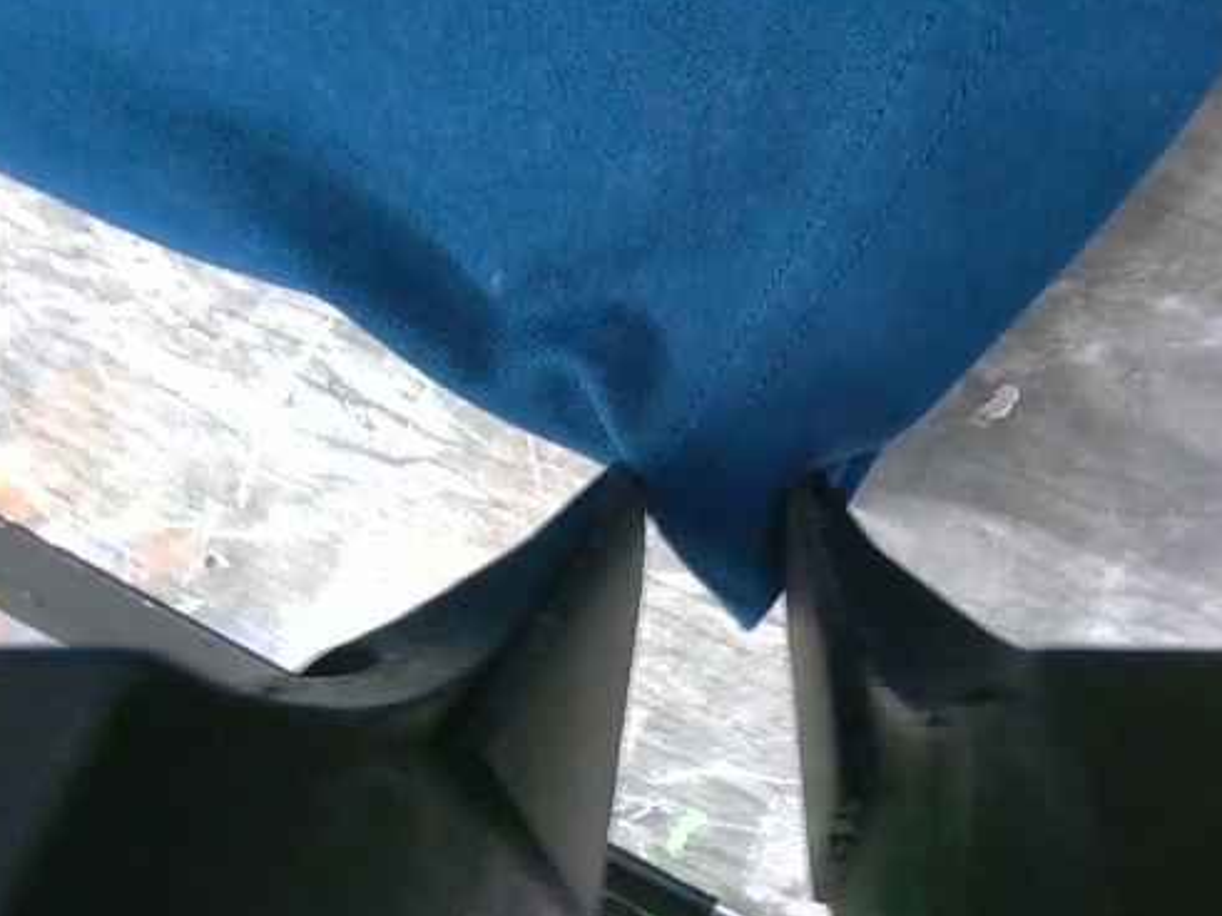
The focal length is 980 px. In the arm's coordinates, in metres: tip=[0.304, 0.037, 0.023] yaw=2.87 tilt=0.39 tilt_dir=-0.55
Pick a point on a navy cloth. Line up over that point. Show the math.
Navy cloth: at (685, 105)
Going straight down, the gripper lands at: (711, 484)
Gap right in the image ≈ -0.003 m
Gap up in the image ≈ 0.060 m
Image right, in the arm's axes = (cos(yaw), sin(yaw)) = (cos(2.87), sin(2.87)) = (-0.963, 0.268)
Image up, in the arm's axes = (-sin(yaw), cos(yaw)) = (-0.268, -0.963)
Move = gap right × image right + gap up × image up = -0.003 × (-0.963, 0.268) + 0.060 × (-0.268, -0.963) = (-0.013, -0.059) m
New position = tip + move = (0.304, 0.037) + (-0.013, -0.059) = (0.291, -0.022) m
Distance to move = √((-0.013)² + (-0.059)²) = 0.060 m
Lined up before moving (within 0.02 m)? 0.060 ≥ 0.02, so no
